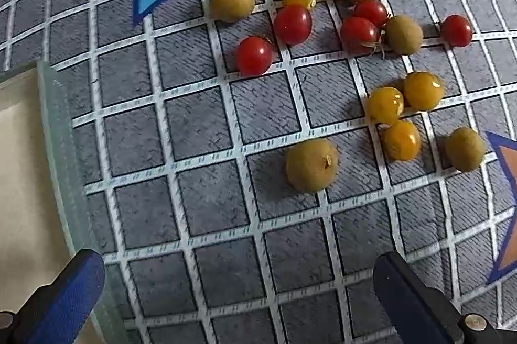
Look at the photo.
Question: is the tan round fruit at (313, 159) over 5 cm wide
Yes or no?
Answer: No.

